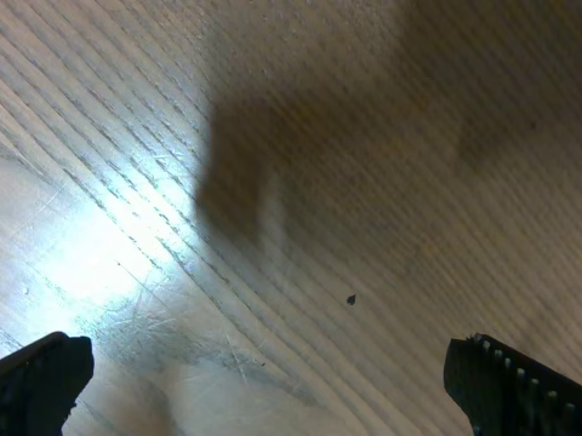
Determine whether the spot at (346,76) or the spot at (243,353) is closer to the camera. The spot at (346,76)
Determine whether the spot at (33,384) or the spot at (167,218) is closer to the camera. The spot at (33,384)
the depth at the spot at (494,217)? 15.4 cm
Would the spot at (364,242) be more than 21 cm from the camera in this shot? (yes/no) No
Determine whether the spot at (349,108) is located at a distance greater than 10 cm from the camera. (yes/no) Yes
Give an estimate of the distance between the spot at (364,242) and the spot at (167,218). 7.6 cm
